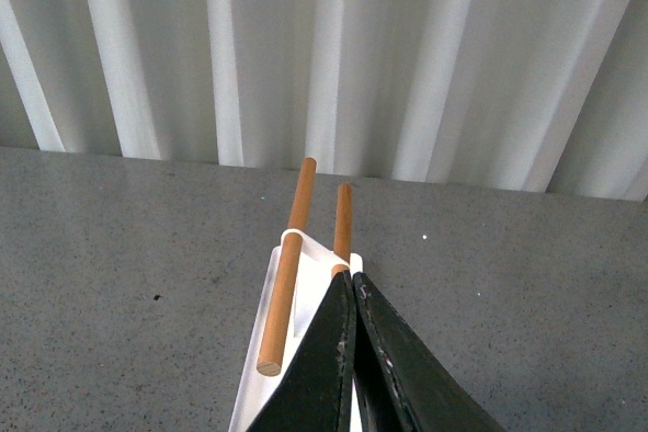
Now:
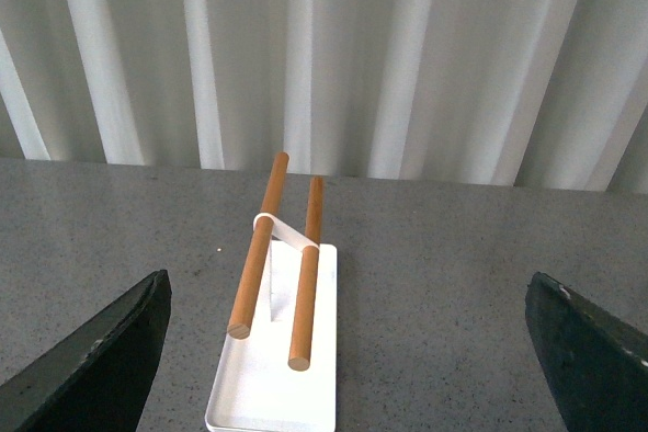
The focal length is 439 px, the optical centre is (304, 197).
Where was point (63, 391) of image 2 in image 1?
on the gripper
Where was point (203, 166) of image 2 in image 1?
[221, 162]
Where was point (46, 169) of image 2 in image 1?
[61, 161]
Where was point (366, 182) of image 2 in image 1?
[391, 184]
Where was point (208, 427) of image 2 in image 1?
out of view
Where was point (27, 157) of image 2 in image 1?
[42, 148]
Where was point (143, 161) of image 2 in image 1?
[159, 155]
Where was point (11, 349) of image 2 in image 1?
[24, 359]
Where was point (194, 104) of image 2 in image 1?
[214, 99]
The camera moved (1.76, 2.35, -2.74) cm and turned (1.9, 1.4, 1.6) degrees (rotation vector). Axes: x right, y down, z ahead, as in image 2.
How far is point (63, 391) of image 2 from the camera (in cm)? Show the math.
Match in image 1: it moves with the camera, so can't triangulate
Depth ~ 6.3 cm
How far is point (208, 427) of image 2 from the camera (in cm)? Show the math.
Match in image 1: out of view, so can't triangulate
Depth ~ 34.6 cm
